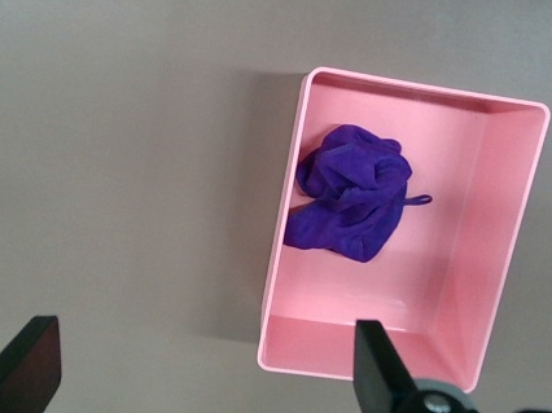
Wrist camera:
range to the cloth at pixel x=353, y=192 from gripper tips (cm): 39.8
